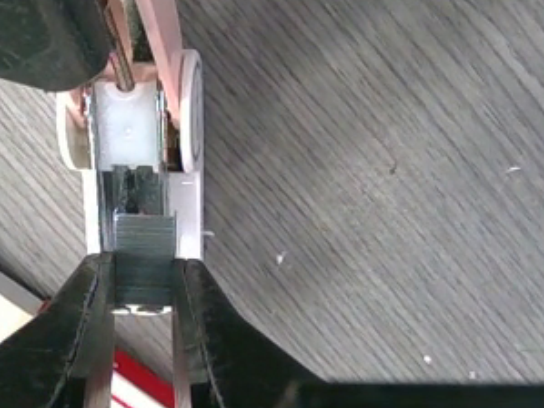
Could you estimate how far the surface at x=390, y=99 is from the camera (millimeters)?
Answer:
165mm from the camera.
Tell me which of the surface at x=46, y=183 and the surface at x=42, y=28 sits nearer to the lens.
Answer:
The surface at x=42, y=28 is nearer the lens.
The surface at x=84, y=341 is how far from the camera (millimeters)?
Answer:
94mm.
